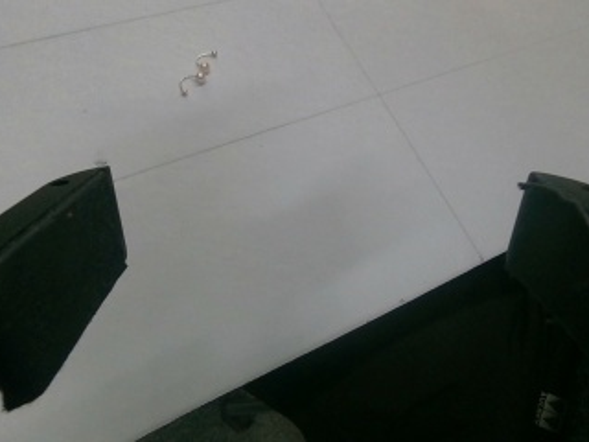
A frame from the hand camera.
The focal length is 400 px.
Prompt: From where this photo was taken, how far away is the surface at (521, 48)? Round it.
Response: 10 inches

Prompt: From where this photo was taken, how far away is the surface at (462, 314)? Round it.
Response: 7 inches

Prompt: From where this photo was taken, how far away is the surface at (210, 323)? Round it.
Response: 7 inches

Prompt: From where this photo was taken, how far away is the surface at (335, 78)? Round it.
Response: 9 inches

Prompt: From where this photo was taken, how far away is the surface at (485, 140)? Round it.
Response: 9 inches

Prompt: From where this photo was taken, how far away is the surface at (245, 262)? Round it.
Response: 7 inches

